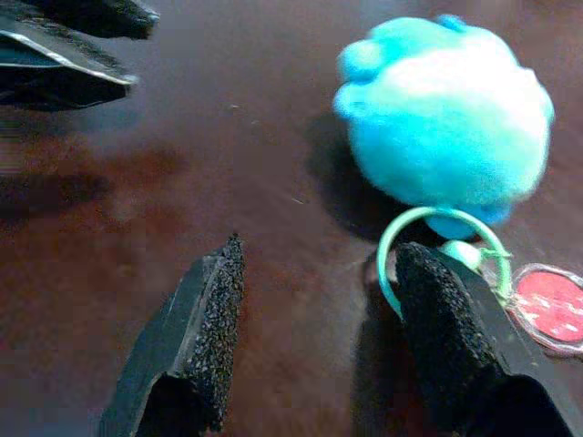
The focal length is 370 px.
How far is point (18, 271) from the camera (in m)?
0.120
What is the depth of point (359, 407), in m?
0.098
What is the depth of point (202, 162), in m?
0.152
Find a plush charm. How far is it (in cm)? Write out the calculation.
Position in the image: (450, 120)
Edge pixels: (340, 88), (548, 139)
Span in the image = sqrt((548 - 340)^2 + (139 - 88)^2) = 214 px
Real span: about 7.0 cm
Distance = focal length * real span / span in the image = 370 * 7.0 / 214 = 12.1 cm
